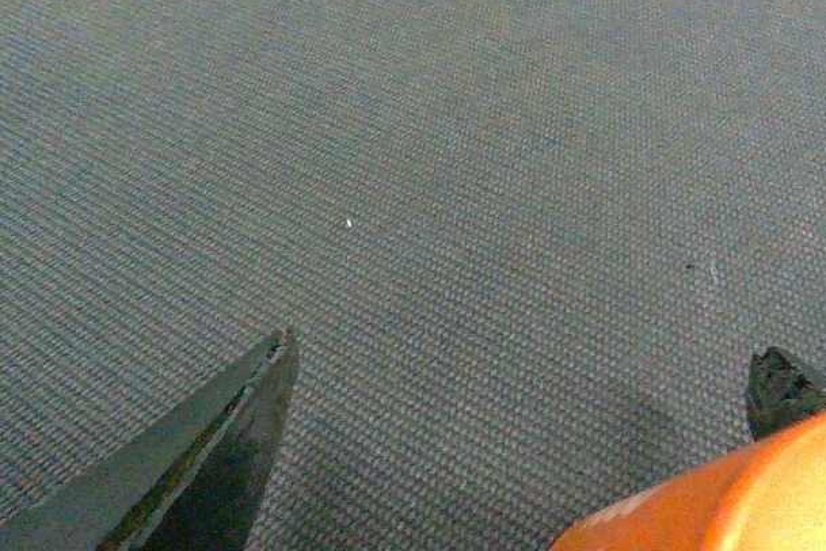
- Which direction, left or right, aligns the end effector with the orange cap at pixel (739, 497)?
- Right
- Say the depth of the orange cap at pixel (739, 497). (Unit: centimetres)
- 5.1 centimetres
